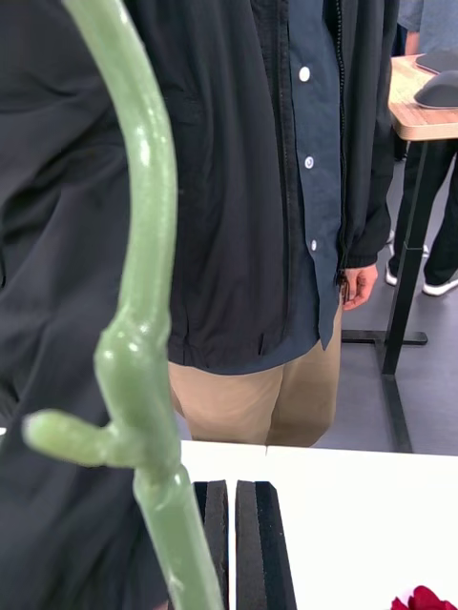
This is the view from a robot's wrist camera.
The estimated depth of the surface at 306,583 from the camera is 37.4 cm.
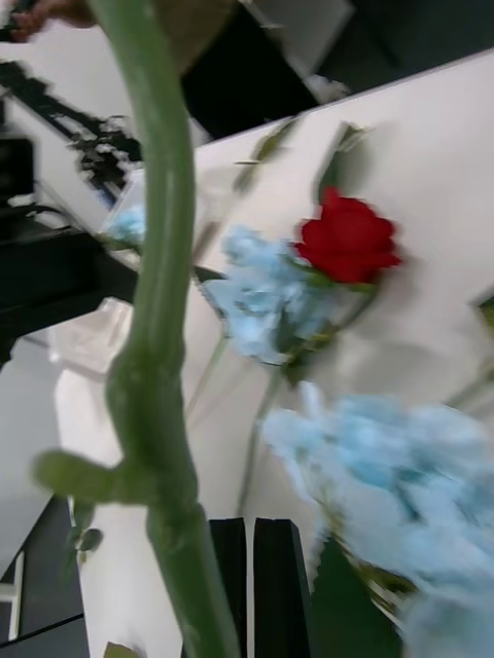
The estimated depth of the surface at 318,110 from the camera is 58.3 cm.
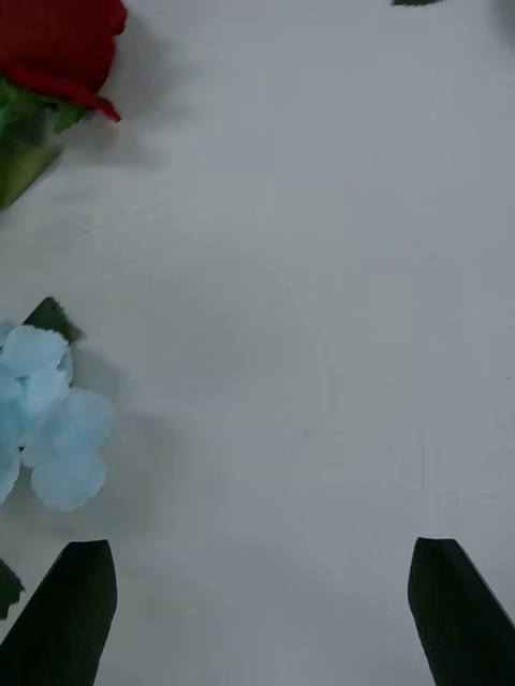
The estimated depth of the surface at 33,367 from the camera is 18.1 cm.
